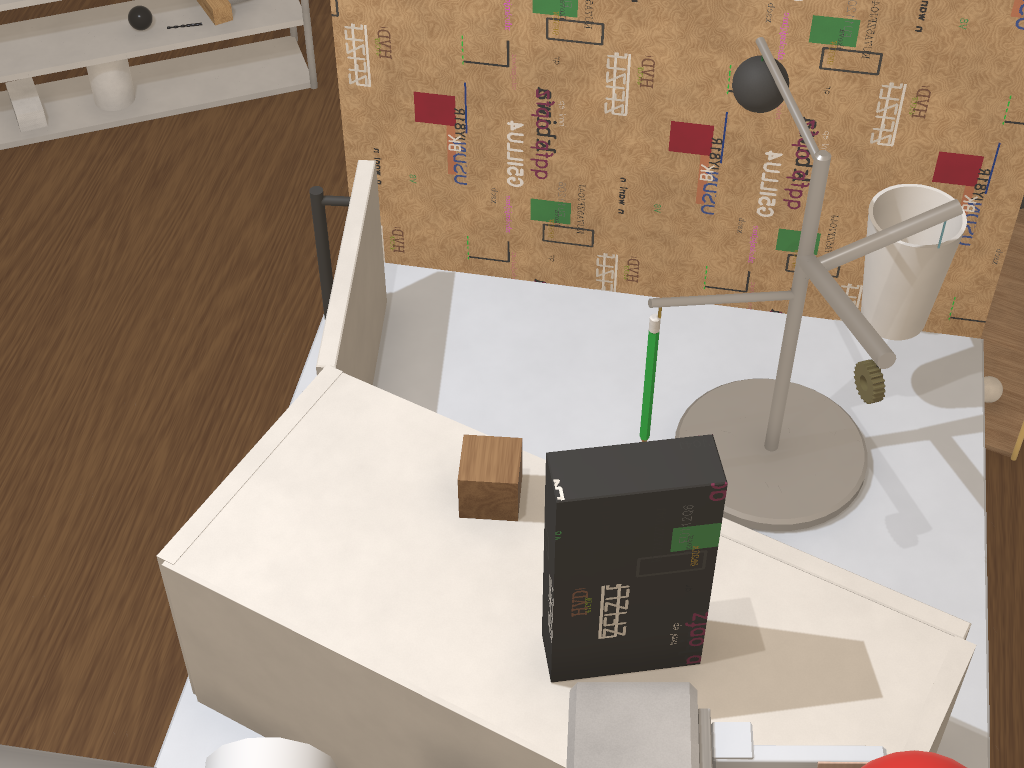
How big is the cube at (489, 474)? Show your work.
True size ~ 5.3 cm
Edges: (487, 519), (492, 436)
Size in pixels = sqrt((492 - 487)**2 + (519 - 436)**2) = 83 px
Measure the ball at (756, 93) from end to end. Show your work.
True size ~ 3.7 cm
Edges: (742, 63), (765, 111)
Size in pixels = sqrt((765 - 742)**2 + (111 - 63)**2) = 53 px
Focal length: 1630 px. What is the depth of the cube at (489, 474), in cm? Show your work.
Distance = focal length * true size / size in pixels = 1630 * 5.3 / 83 = 104.1 cm
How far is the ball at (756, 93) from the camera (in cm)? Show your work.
Distance = focal length * true size / size in pixels = 1630 * 3.7 / 53 = 113.8 cm
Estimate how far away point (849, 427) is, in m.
1.29
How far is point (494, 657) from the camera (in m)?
0.97
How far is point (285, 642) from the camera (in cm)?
100.3
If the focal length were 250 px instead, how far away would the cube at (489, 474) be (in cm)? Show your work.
Distance = focal length * true size / size in pixels = 250 * 5.3 / 83 = 16.0 cm
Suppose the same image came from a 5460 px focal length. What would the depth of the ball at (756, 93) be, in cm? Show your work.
Distance = focal length * true size / size in pixels = 5460 * 3.7 / 53 = 381.2 cm
